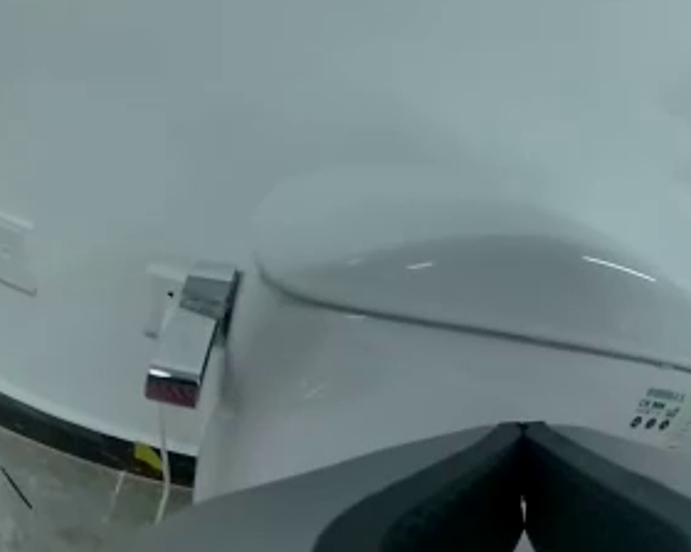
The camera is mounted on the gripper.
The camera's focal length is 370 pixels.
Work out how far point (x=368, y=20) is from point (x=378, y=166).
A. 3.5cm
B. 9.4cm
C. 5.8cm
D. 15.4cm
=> D
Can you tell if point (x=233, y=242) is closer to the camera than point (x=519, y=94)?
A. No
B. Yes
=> A
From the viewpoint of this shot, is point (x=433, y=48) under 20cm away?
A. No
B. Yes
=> A
